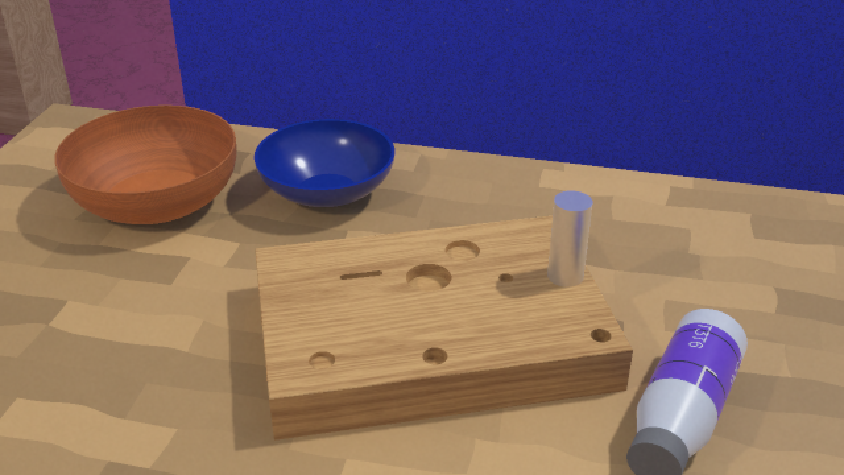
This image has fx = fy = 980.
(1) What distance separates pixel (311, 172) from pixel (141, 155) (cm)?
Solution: 14.1
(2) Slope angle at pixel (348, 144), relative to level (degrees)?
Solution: 51
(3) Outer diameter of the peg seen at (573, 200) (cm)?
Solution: 2.3
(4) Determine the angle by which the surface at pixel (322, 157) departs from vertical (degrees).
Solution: 52
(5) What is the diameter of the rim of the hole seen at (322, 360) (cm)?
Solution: 1.5
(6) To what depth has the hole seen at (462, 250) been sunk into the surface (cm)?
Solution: 0.5
